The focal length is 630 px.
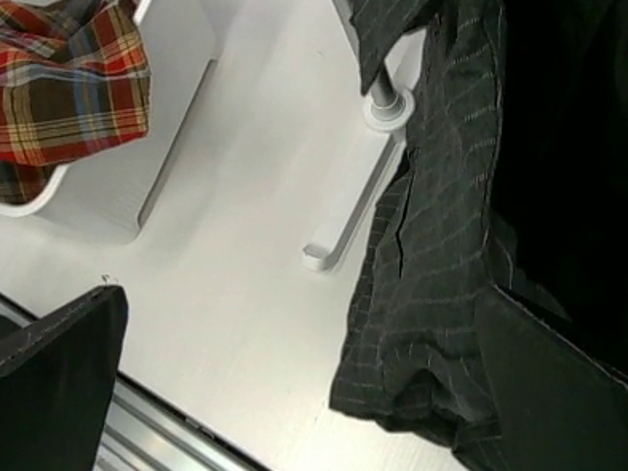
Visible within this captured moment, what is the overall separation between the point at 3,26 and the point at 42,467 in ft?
2.067

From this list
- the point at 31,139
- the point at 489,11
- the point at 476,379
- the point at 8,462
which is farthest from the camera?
the point at 31,139

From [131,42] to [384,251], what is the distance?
14.63 inches

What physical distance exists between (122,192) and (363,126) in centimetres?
27.5

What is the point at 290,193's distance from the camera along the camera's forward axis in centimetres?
68.5

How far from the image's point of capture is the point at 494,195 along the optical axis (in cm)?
20.8

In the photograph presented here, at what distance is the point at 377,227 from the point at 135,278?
0.360 meters

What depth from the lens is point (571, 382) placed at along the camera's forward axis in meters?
0.098

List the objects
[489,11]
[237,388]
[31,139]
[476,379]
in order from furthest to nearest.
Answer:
[237,388], [31,139], [476,379], [489,11]

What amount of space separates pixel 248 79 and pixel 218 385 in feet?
1.207

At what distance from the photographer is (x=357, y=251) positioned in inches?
24.90

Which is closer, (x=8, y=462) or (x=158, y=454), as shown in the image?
(x=8, y=462)

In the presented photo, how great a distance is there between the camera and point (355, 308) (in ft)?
1.477

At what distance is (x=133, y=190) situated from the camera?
0.706 m

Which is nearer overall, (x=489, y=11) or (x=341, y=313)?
(x=489, y=11)

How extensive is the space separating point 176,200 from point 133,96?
17.3cm

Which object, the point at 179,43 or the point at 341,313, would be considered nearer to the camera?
the point at 341,313

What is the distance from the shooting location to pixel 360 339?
39.3cm

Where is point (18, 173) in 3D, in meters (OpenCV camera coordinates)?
(-0.300, -0.063, 0.626)

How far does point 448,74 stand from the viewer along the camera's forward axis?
0.727 feet

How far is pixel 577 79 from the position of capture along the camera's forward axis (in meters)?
0.231

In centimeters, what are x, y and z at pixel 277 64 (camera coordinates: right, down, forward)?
(-4.5, -20.9, 75.6)

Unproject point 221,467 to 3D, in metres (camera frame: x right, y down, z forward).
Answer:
(-0.089, 0.222, 0.606)
